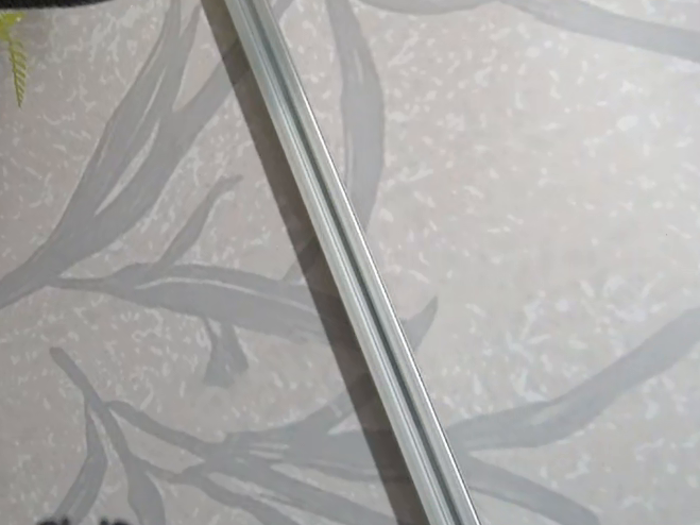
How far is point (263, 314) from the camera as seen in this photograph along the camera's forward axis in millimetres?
584

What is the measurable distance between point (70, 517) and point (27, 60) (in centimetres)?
37.3

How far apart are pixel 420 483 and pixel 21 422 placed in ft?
1.041

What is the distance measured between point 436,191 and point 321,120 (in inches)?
3.67

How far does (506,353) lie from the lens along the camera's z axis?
576 mm

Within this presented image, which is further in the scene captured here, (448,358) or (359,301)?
(448,358)

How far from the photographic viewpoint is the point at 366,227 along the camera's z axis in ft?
1.896

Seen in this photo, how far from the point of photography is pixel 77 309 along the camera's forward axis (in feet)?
1.943

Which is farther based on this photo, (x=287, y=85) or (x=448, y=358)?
(x=448, y=358)

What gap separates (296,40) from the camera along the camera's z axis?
576 mm

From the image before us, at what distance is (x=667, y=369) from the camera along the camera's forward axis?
57.1 cm

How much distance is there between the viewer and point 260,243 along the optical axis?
1.910ft

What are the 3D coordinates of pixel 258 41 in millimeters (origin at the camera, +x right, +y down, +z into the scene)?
(-65, -154, 542)

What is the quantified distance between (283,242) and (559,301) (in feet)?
0.597

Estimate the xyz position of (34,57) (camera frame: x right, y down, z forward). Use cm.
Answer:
(-27.2, -16.8, 58.6)

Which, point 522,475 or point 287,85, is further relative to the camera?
point 522,475

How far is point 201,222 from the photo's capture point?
585 mm

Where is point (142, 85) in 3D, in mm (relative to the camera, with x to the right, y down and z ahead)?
(-168, -137, 583)

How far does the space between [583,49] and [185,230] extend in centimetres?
30.3

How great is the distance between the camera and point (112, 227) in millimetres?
588

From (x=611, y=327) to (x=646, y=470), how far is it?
8.2 cm
